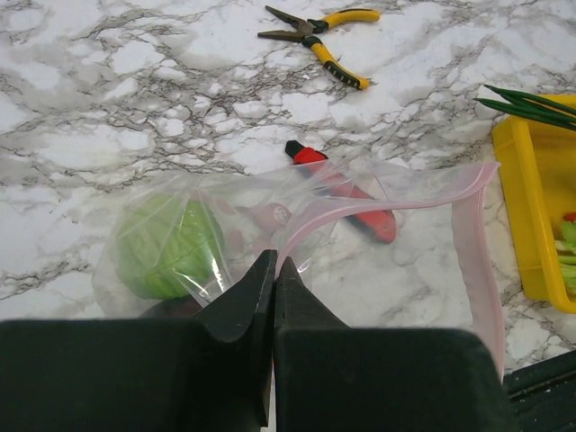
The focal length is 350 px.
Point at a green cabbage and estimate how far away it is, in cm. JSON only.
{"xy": [168, 242], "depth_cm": 29.0}
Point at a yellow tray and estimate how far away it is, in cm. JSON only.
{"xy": [520, 155], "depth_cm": 39.3}
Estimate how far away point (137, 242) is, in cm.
29.6
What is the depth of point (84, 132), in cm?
37.8
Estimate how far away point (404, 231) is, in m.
0.411
